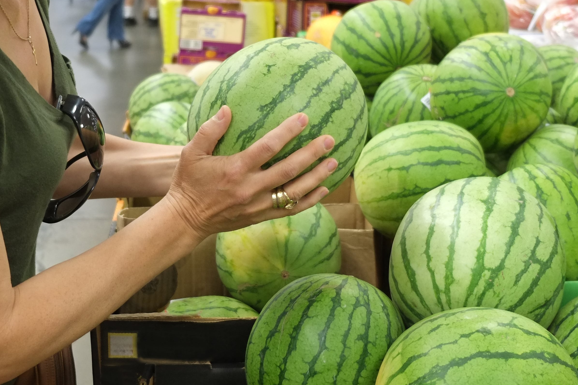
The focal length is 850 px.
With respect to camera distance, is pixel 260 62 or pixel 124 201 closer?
pixel 260 62

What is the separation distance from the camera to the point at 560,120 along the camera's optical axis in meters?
2.20

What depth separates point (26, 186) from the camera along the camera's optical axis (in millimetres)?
1127

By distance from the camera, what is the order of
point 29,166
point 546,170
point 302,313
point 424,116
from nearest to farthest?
point 29,166 < point 302,313 < point 546,170 < point 424,116

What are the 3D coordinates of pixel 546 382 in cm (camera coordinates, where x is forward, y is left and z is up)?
(114, -33, -24)

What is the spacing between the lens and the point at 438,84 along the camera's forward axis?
197 cm

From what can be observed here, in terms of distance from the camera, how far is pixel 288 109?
49.5 inches

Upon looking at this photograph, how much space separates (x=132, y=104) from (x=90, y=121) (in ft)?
5.77

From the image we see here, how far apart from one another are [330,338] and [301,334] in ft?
0.15

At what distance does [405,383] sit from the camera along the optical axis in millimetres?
1190

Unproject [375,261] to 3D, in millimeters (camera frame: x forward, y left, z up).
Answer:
(1912, -189, -150)

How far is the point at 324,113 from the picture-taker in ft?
4.22

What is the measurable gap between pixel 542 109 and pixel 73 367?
1.22 meters

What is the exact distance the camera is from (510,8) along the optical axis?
4009 mm

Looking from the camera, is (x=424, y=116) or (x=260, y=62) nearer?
(x=260, y=62)

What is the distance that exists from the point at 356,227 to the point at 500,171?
0.37 metres

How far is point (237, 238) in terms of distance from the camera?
1739 mm

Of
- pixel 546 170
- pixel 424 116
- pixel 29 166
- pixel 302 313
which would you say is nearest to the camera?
pixel 29 166

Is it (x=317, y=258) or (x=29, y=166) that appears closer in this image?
(x=29, y=166)

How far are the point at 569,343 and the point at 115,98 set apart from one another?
5709mm

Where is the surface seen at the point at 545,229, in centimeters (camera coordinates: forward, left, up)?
(142, -42, -6)

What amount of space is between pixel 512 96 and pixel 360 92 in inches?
26.6

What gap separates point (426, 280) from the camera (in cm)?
141
